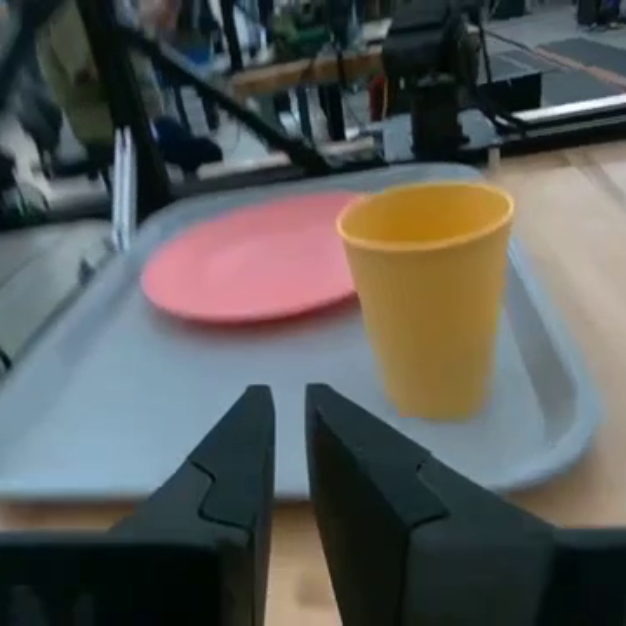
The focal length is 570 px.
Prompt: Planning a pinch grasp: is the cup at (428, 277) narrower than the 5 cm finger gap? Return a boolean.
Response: False

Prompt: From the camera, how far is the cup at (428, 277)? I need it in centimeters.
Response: 24.7 cm.

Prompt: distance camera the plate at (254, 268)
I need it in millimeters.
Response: About 512 mm from the camera.

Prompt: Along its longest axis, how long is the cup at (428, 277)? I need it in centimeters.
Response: Best guess, 12.3 cm.

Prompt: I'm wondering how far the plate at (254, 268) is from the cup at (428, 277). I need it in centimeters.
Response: Just about 27.5 cm.

